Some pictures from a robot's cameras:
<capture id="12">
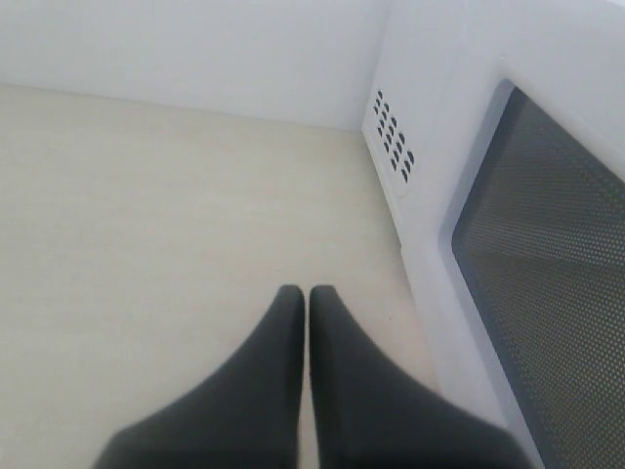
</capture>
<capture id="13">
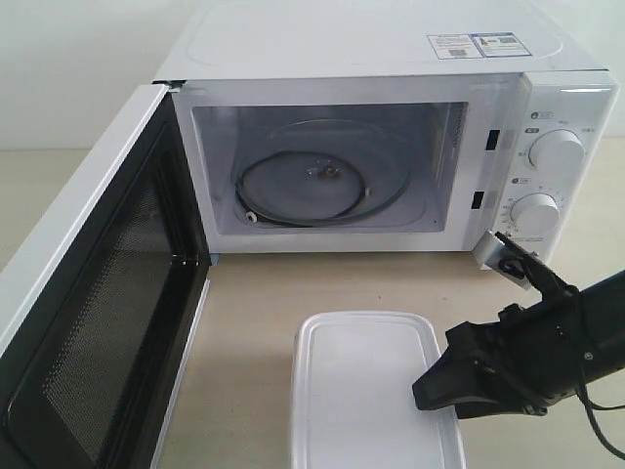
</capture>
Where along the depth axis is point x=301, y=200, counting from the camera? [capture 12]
51.4cm
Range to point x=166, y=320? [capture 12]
35.0cm
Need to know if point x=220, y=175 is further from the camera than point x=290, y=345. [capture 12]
yes
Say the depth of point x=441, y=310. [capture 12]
35.3cm
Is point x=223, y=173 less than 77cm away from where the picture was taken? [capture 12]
yes
